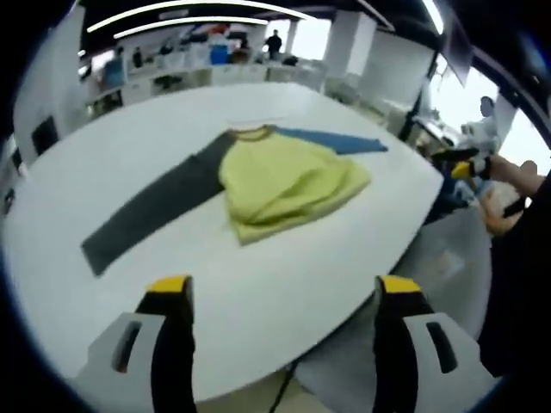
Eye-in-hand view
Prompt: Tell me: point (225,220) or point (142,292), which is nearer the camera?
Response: point (142,292)

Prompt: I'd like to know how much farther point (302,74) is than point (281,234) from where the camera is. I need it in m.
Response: 1.99m

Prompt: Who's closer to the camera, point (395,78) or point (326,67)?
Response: point (326,67)

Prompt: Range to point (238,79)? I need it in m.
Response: 1.98m

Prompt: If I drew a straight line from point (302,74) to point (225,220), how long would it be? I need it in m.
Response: 2.82m

